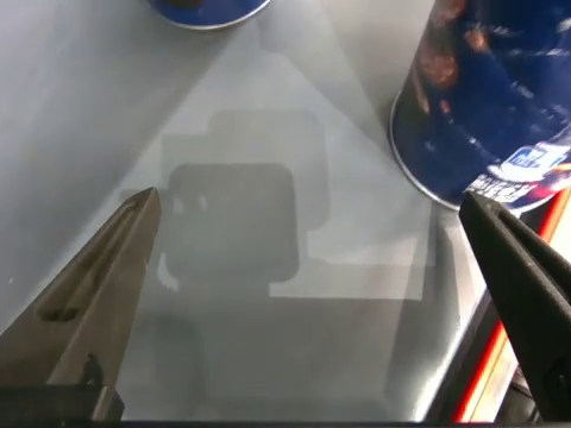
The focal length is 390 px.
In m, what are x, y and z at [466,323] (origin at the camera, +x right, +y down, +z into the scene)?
(0.064, 0.039, 0.136)

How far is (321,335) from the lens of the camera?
0.138m

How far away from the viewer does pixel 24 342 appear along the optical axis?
0.070 metres

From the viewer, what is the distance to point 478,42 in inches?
3.34

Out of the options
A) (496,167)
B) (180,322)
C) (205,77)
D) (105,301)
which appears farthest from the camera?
(205,77)

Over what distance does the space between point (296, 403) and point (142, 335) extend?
0.202 ft

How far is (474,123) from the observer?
101mm

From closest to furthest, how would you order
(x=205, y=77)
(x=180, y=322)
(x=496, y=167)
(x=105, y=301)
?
(x=105, y=301) → (x=496, y=167) → (x=180, y=322) → (x=205, y=77)

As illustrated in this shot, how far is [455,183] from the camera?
0.130 m

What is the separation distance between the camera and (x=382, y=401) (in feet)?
0.429

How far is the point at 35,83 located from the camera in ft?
0.597

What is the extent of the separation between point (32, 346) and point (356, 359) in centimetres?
10.0

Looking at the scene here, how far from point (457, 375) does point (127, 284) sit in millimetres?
109

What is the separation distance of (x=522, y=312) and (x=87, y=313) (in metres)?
0.099

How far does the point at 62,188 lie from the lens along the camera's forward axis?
16.5cm

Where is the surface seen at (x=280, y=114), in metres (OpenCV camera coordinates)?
(-0.003, -0.042, 0.166)

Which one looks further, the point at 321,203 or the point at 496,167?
the point at 321,203

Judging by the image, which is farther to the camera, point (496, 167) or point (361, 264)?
point (361, 264)

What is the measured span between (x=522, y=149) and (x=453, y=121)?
1.9 centimetres

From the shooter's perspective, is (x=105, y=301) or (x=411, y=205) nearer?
(x=105, y=301)

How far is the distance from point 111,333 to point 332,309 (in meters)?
0.078

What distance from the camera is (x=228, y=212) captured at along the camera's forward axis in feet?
0.508

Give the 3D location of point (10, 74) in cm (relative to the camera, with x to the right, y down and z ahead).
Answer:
(-13.3, -6.7, 18.5)
